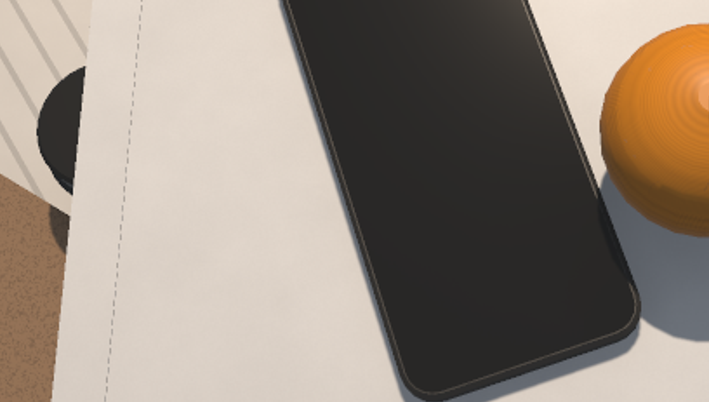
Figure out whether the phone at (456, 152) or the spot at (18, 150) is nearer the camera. phone at (456, 152)
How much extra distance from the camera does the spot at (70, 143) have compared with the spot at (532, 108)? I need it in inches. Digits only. 8.5
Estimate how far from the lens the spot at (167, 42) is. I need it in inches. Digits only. 18.8
